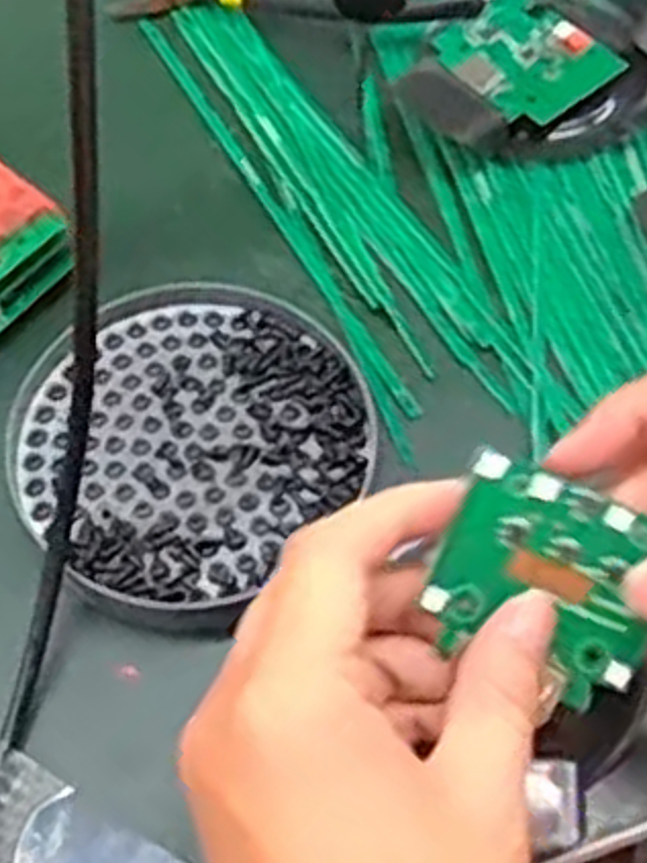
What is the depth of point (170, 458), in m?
0.400
